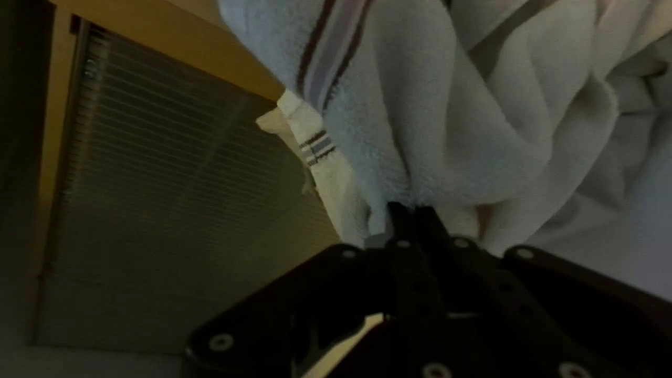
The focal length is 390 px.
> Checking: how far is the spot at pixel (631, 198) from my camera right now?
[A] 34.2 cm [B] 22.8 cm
[A] 34.2 cm
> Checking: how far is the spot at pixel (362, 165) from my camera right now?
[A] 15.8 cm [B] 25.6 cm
[A] 15.8 cm
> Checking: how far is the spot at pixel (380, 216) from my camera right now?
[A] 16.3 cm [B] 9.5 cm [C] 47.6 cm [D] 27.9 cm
[A] 16.3 cm
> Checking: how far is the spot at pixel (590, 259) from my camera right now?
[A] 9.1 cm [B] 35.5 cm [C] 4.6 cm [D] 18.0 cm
[B] 35.5 cm
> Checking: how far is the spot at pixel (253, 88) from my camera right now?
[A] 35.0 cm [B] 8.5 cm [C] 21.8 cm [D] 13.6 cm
[A] 35.0 cm
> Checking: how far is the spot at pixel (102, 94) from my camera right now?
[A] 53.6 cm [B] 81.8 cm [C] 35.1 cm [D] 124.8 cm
[C] 35.1 cm
